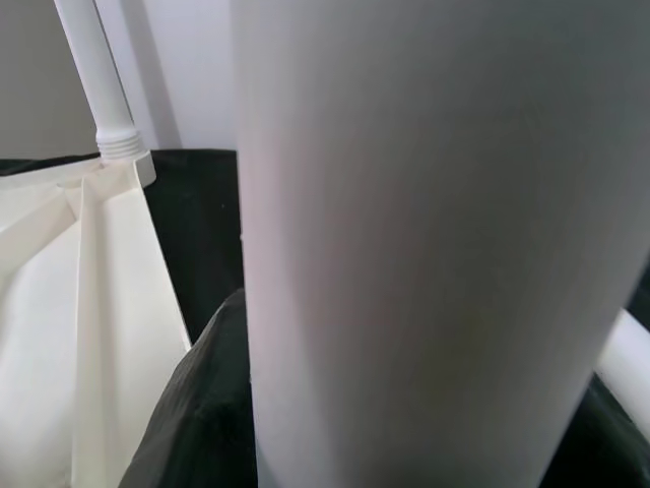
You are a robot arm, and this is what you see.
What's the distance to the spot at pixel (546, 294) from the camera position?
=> 2.0 in
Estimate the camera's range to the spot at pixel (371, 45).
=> 1.7 in
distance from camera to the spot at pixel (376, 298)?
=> 2.0 in
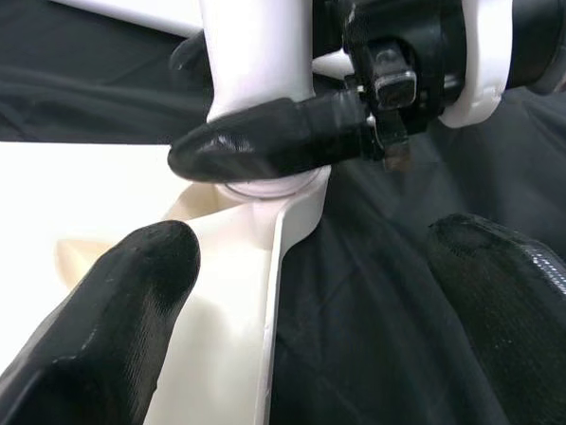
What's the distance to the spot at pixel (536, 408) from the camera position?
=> 2.4 in
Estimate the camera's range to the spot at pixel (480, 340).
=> 3.0 in
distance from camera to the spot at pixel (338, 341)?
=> 7.8 in
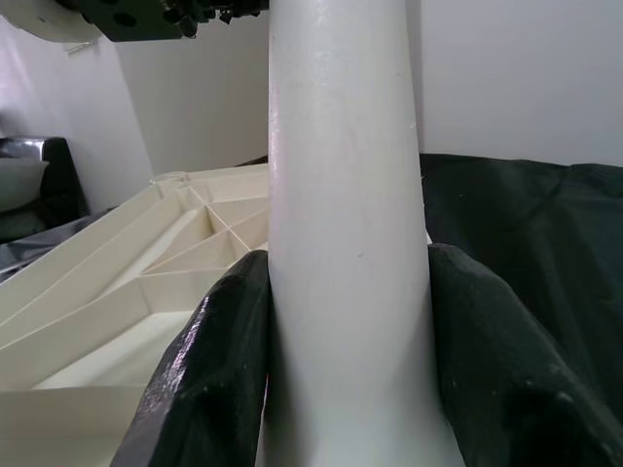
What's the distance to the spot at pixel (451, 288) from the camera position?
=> 2.8 in
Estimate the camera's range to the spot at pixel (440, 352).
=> 2.9 in
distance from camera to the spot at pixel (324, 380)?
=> 2.8 in
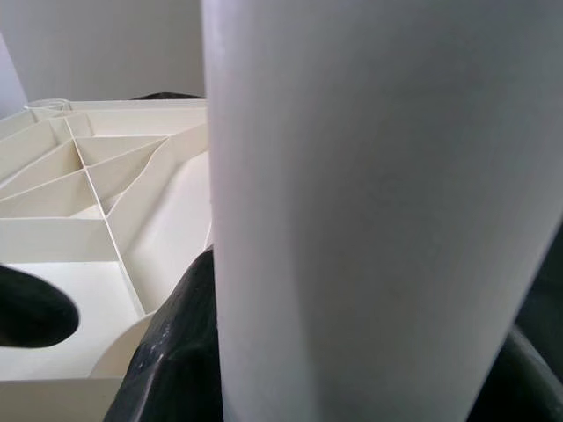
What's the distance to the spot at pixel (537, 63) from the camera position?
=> 1.7 in
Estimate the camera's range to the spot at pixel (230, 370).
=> 2.4 in
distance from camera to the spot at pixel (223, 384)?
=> 2.4 in
